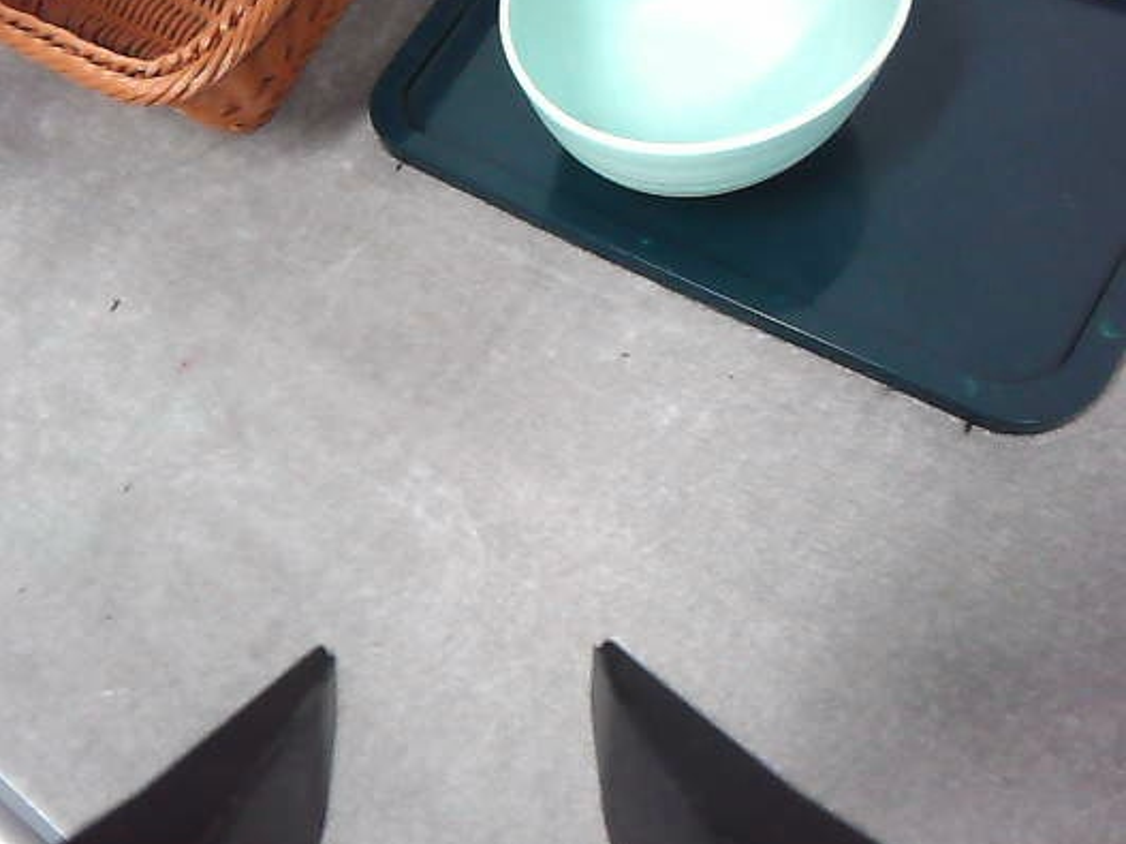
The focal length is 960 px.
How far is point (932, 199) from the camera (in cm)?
30.7
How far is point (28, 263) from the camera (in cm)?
39.0
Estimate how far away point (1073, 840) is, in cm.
24.1
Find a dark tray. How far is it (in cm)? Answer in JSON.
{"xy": [943, 255], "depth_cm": 29.9}
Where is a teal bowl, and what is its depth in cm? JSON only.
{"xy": [691, 63], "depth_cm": 33.9}
